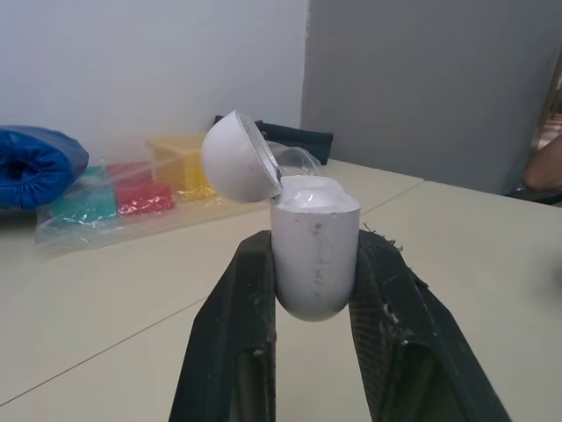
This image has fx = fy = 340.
**If the yellow box at pixel (176,154) is the reference, is the lid closer to the camera or farther away?
A) closer
B) farther**
A) closer

**With fingers that open to 4 cm, is the lid narrow enough for the gripper to close around it?
A) No
B) Yes**
B) Yes

**Which lateral direction should the yellow box at pixel (176,154) be displaced in so that it is horizontally centred in the frame, the camera remaining stationary?
A) left
B) right**
B) right

